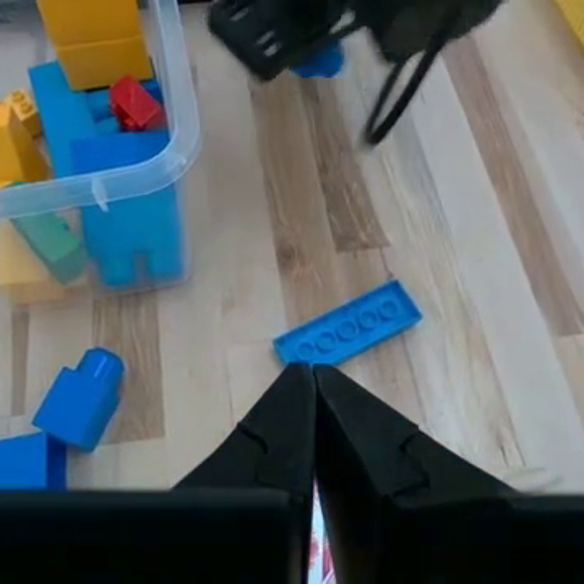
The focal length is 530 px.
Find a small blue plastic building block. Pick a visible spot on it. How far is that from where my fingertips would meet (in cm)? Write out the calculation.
Where the fingertips would meet: at (314, 384), depth ≈ 10.9 cm
Small blue plastic building block: at (380, 315), depth ≈ 35.4 cm
Ahead = object depth - fingertip depth = 35.4 - 10.9 = 24.5 cm
Right of the fingertips ≈ 6.8 cm
Down from the fingertips ≈ -0.4 cm
Total distance = √(ahead² + right² + down²) = √(24.5² + 6.8² + (-0.4)²) = 25.4 cm
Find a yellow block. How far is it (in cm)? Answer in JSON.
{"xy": [8, 159], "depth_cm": 36.7}
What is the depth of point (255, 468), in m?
0.063
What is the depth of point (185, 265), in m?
0.372
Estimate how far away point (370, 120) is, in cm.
43.6
